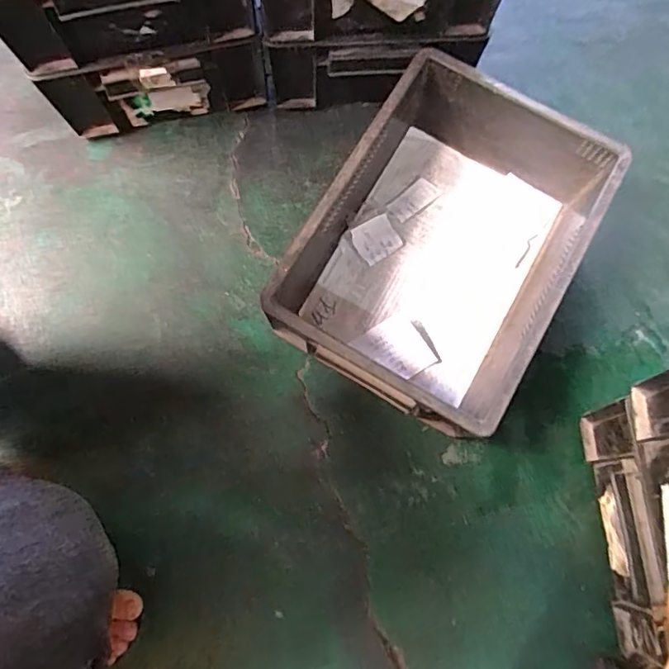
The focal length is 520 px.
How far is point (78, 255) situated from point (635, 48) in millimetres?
769

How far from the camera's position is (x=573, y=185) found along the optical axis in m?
0.607

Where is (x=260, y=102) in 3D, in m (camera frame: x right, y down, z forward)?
(-0.091, -0.287, 0.644)

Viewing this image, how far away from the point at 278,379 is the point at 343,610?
25.0cm

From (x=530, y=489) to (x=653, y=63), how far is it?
589 mm

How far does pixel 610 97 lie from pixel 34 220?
743 mm

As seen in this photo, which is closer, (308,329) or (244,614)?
(308,329)

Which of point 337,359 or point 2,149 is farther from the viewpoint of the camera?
point 2,149

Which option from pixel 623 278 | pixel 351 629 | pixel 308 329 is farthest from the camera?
pixel 623 278

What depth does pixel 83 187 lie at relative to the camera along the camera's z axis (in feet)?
2.064

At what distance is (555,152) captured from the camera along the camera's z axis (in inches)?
22.64

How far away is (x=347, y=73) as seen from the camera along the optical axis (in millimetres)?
592

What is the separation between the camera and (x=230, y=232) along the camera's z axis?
0.622m

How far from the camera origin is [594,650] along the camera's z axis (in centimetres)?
51.4

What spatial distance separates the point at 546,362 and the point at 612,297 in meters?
0.114

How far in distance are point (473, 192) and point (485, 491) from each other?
1.154 ft

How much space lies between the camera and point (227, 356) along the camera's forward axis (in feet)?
1.947

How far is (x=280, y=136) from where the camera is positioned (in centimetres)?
65.8

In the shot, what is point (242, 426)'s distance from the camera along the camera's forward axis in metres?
0.576

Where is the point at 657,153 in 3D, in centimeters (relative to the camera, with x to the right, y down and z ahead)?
(41.3, -23.2, 66.8)

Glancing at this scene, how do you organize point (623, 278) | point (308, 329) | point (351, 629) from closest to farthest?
point (308, 329), point (351, 629), point (623, 278)

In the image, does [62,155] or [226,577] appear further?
[62,155]

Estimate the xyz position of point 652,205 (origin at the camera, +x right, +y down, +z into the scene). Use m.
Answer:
(0.391, -0.159, 0.641)
